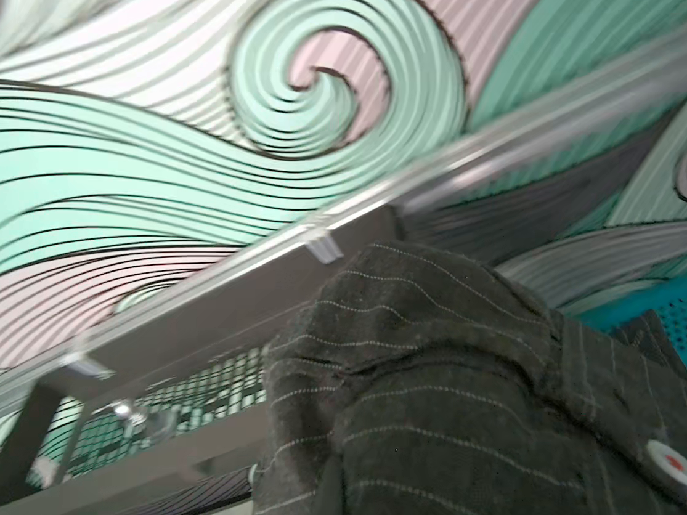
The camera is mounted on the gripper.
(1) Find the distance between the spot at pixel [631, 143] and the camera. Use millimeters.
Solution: It's 346 mm away.
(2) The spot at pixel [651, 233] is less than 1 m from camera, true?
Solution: yes
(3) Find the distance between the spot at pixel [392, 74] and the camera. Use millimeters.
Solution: Its depth is about 295 mm.
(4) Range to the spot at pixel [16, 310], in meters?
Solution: Maybe 0.429 m.
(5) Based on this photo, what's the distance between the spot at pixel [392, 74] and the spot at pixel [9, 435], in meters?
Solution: Around 0.460 m, point to point.
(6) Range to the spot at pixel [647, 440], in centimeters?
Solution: Roughly 11.0 cm.
